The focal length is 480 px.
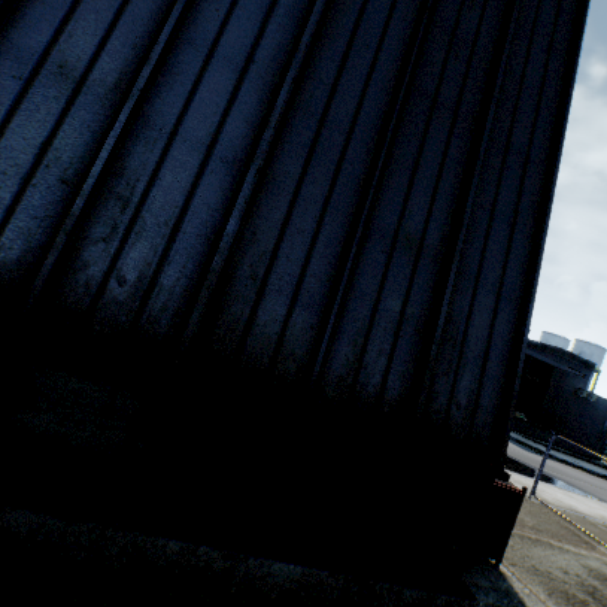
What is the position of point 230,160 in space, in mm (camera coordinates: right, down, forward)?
(-822, -1657, 5427)

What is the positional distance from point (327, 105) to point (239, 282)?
2587 millimetres

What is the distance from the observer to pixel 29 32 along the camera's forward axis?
479 centimetres

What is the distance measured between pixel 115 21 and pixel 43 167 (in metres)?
1.83

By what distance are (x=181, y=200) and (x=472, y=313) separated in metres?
4.06

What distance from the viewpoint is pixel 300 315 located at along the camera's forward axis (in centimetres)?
557

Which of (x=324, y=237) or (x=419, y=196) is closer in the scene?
(x=324, y=237)

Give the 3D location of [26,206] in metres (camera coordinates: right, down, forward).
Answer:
(-2.64, -0.95, 4.67)

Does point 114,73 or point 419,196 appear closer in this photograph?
point 114,73

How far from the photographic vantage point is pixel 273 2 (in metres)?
5.80

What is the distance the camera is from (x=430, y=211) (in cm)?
637

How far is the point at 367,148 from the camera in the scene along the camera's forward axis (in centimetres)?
610

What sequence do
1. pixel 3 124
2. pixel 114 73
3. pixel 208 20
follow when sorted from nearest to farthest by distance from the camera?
1. pixel 3 124
2. pixel 114 73
3. pixel 208 20

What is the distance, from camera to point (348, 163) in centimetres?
597

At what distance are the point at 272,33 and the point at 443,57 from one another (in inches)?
105

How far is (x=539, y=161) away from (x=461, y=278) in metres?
2.56

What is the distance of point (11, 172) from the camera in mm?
4648

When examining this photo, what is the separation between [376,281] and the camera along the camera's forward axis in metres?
5.97

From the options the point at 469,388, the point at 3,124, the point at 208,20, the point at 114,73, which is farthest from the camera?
the point at 469,388

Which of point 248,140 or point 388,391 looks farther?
point 388,391

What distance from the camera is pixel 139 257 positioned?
4995 millimetres

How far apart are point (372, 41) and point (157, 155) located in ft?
11.2

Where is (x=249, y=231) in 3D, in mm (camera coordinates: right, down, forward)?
(-594, -831, 5437)
